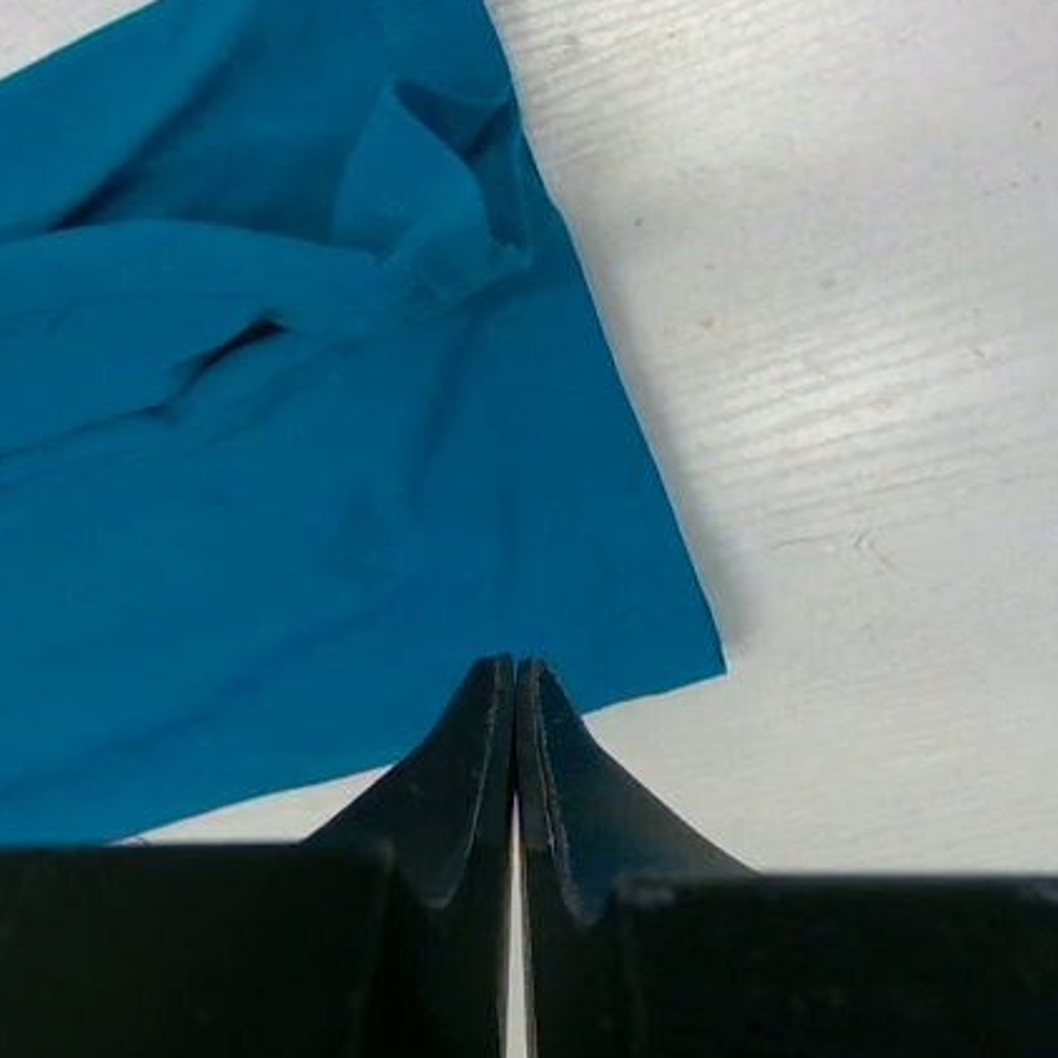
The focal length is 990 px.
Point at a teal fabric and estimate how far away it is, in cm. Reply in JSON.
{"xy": [166, 409], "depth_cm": 24.4}
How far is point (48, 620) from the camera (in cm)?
27.0
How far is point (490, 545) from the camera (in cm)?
25.3
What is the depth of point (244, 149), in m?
0.221
